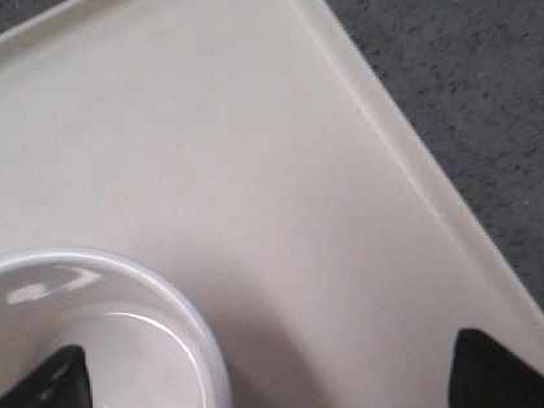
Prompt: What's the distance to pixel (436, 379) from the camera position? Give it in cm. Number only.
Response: 26

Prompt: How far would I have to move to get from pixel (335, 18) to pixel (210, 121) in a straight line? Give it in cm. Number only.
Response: 7

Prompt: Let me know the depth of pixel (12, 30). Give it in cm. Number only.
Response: 28

